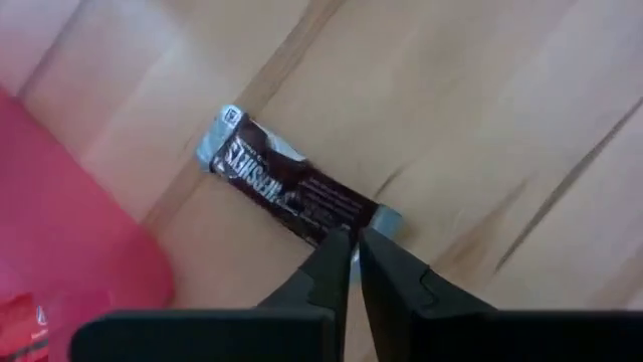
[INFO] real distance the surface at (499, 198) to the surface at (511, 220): 1.0 centimeters
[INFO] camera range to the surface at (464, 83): 13.3 centimeters
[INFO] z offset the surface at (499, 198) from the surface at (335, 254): 4.7 centimeters
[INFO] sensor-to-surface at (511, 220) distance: 12.8 centimeters
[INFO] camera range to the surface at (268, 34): 14.5 centimeters
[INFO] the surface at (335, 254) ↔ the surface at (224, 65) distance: 10.7 centimeters
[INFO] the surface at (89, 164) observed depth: 15.2 centimeters
